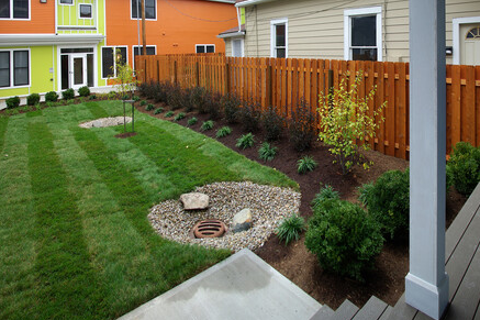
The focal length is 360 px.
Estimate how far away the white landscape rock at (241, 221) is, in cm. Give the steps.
Edges: (241, 209), (241, 231)
Real size ≈ 26.7 cm
Size in the image = 231 - 209 = 22 px
Distance = focal length * real size / size in the image = 360 * 26.7 / 22 = 436.9 cm
